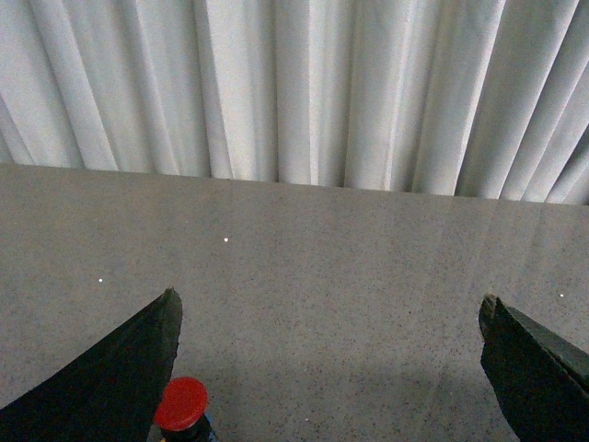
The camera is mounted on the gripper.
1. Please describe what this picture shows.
A dark container with a red cap stands at the bottom of the view near two black gripper fingers, with a speckled grey surface and a pale, vertically folded backdrop beyond.
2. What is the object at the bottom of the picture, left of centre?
It is a dark, bottle-like container with a round red cap.
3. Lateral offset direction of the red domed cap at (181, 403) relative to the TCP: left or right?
left
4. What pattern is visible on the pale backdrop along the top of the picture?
Vertical folds or ridges
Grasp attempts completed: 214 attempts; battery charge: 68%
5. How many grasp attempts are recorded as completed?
214 attempts
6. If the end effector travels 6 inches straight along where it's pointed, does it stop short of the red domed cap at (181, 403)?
no
